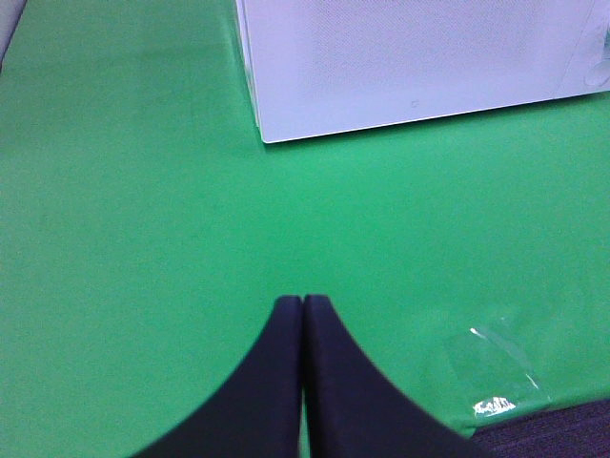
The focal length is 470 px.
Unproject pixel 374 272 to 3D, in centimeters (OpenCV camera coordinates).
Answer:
(6.4, 5.8, 42.3)

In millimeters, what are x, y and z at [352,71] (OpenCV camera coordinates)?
(50, -141, 485)

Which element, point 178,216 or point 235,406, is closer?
point 235,406

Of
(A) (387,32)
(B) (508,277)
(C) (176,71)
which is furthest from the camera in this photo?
(C) (176,71)

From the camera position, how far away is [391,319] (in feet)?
1.286

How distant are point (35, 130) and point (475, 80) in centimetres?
52.4

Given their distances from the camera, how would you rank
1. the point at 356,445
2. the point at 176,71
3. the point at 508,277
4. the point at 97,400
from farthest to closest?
the point at 176,71
the point at 508,277
the point at 97,400
the point at 356,445

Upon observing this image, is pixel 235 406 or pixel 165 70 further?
pixel 165 70

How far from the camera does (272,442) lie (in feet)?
0.199

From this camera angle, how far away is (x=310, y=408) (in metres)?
0.097

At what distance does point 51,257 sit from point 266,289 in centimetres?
21.0

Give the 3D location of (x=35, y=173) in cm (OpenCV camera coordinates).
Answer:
(-29.8, -3.9, 52.9)

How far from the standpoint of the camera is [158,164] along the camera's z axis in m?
0.532

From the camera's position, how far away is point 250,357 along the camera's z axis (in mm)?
87

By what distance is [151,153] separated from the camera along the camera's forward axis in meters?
0.545

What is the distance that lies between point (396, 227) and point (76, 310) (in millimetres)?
299

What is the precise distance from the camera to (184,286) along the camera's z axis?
0.422 meters

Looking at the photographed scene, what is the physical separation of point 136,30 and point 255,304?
0.535m

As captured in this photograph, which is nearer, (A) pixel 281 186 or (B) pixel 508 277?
(B) pixel 508 277

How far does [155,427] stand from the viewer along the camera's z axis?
1.127 ft

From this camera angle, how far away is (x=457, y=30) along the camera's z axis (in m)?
0.479

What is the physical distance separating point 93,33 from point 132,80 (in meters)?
0.161

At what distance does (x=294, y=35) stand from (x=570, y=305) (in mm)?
335
